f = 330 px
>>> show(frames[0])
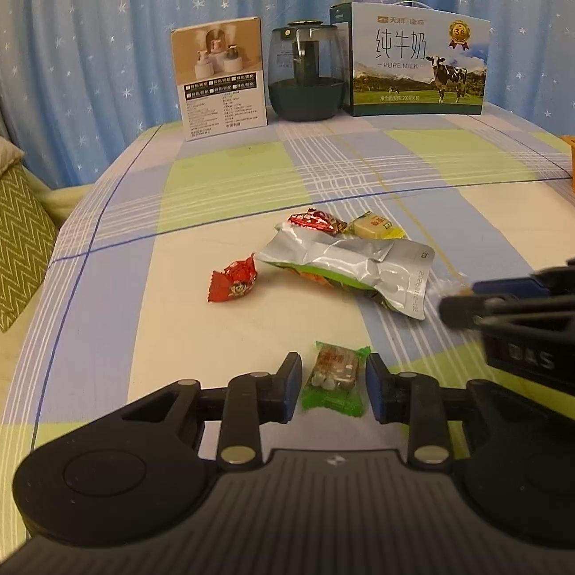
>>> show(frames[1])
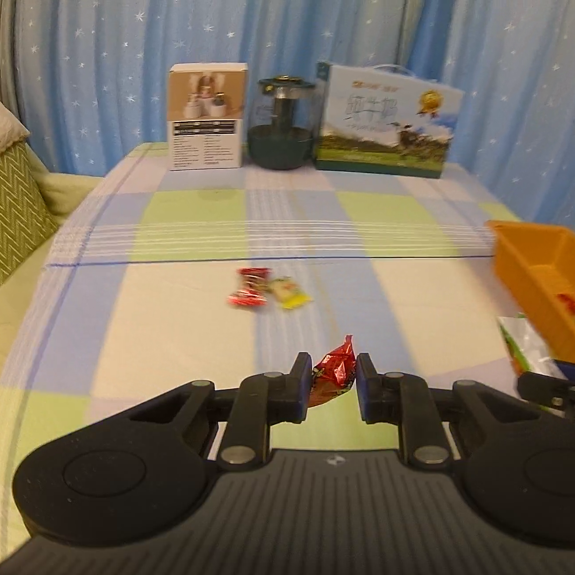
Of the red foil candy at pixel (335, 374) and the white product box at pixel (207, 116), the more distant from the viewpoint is the white product box.
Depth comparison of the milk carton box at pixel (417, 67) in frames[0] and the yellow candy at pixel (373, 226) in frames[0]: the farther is the milk carton box.
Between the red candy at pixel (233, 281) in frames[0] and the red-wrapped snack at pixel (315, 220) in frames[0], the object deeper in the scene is the red-wrapped snack.
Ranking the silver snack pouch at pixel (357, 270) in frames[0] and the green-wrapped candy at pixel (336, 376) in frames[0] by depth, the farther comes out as the silver snack pouch.
